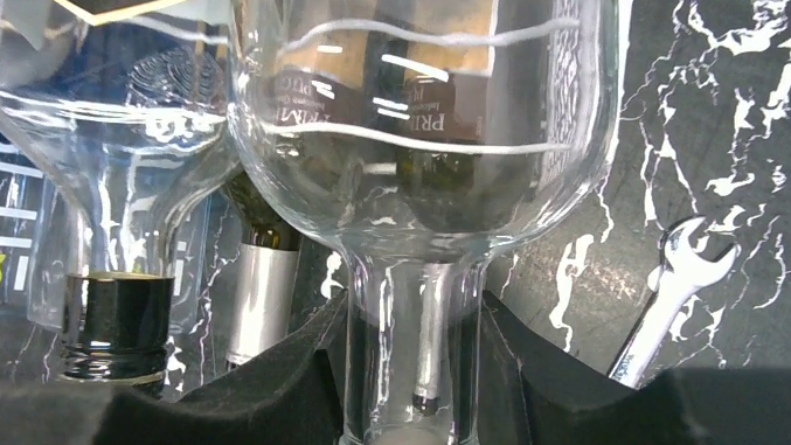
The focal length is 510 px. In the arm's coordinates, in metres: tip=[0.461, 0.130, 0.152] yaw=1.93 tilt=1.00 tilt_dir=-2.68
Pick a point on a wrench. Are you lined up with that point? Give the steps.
Wrench: at (674, 298)
Going straight down, the gripper lands at: (416, 297)
Gap right in the picture: about 0.114 m
Gap up in the picture: about -0.002 m
Picture right, in the arm's axes = (cos(yaw), sin(yaw)) = (cos(1.93), sin(1.93)) = (-0.352, 0.936)
Picture up, in the arm's axes = (-sin(yaw), cos(yaw)) = (-0.936, -0.352)
Move = gap right * picture right + gap up * picture up = 0.114 * (-0.352, 0.936) + (-0.002) * (-0.936, -0.352) = (-0.038, 0.107) m
Target = tip + move = (0.461, 0.130) + (-0.038, 0.107) = (0.423, 0.237) m
Distance to move = sqrt((-0.038)^2 + 0.107^2) = 0.114 m
Lined up (within 0.02 m)? 0.114 >= 0.02, so no
